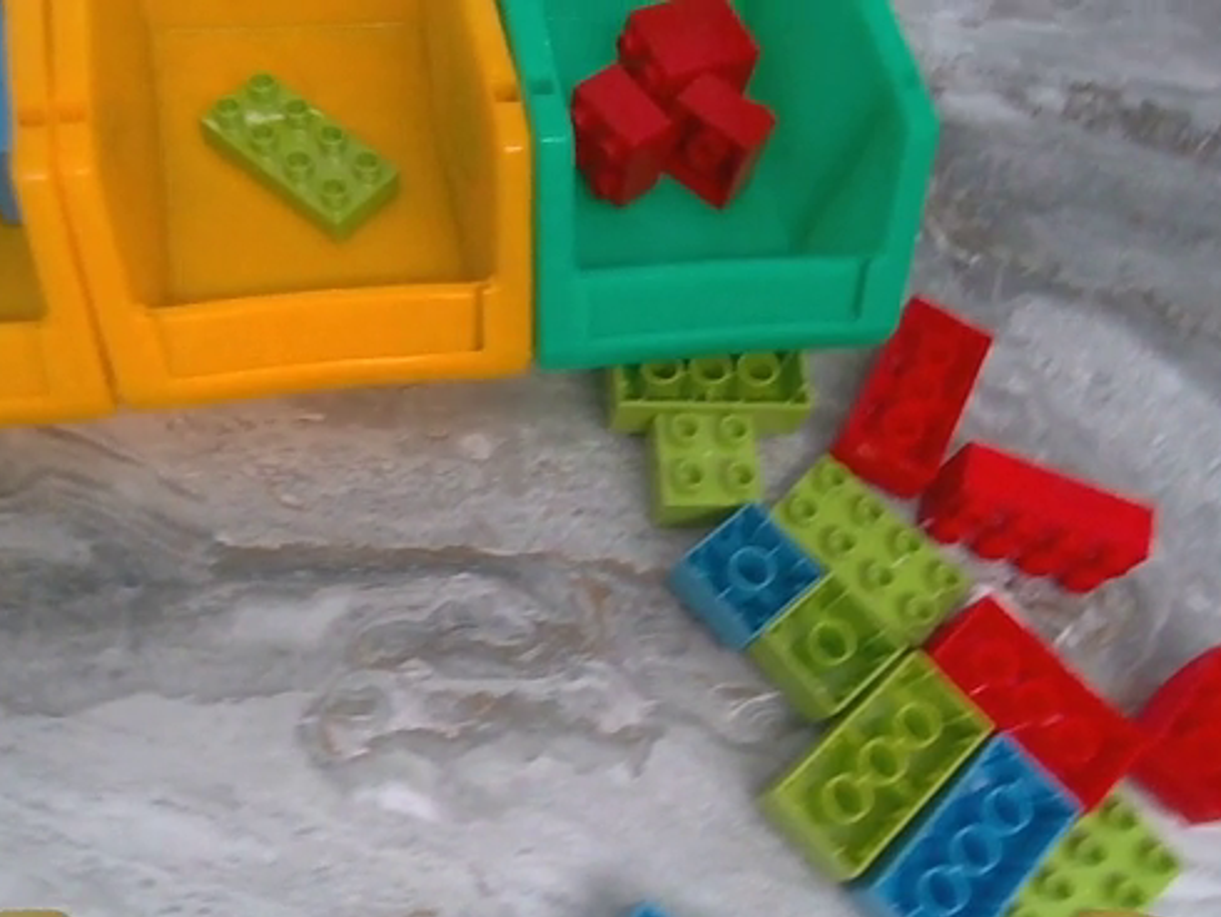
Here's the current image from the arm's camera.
**Looking at this photo, what's the depth of the green bin? Use a full sentence.**
Along the camera's viewing axis, the green bin is 30.0 centimetres out.

**Report the longest visible dimension of the single lime green brick. Use a full sentence.**
Lengthwise, the single lime green brick comes in at around 6.5 centimetres.

